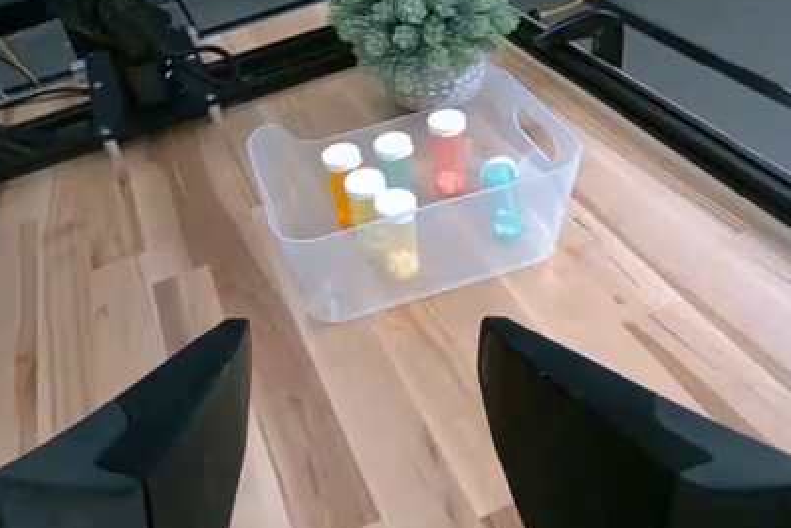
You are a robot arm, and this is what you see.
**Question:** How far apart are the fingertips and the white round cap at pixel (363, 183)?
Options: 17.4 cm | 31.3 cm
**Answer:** 31.3 cm

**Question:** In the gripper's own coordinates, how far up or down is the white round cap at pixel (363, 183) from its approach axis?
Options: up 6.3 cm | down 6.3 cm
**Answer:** down 6.3 cm

